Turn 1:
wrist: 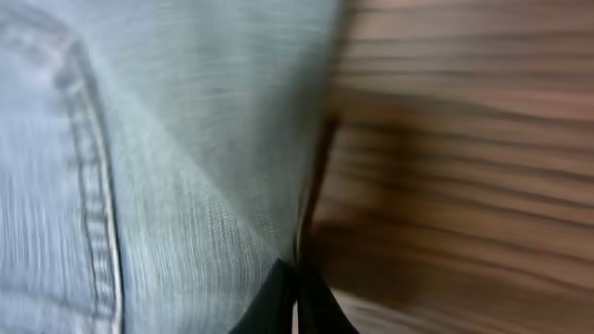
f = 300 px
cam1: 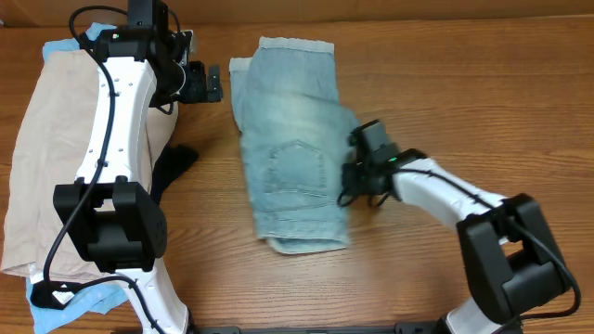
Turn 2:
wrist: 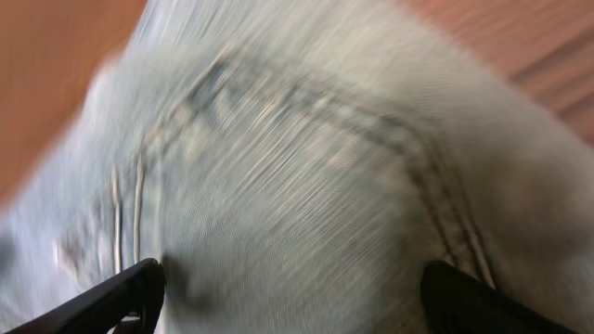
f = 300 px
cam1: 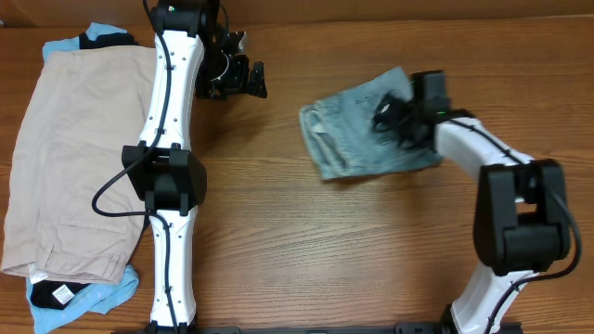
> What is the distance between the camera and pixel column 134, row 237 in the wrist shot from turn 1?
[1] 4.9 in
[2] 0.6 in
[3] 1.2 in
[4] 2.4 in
1
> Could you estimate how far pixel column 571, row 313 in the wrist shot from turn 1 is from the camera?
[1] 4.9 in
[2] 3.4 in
2
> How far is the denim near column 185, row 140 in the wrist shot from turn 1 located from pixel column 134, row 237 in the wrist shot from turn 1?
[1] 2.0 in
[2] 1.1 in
1
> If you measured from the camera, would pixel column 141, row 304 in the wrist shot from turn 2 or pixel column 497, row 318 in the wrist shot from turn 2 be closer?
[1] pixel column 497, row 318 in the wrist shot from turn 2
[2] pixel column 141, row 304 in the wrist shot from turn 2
1
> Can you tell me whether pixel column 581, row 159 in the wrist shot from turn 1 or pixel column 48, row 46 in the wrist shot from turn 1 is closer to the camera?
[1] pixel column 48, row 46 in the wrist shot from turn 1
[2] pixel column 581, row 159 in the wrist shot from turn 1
2
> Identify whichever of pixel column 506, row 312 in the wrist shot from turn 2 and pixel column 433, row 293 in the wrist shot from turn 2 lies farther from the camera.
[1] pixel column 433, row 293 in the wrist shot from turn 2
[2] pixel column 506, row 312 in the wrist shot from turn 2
1
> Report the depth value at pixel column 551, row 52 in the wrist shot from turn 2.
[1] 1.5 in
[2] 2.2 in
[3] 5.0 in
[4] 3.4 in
4
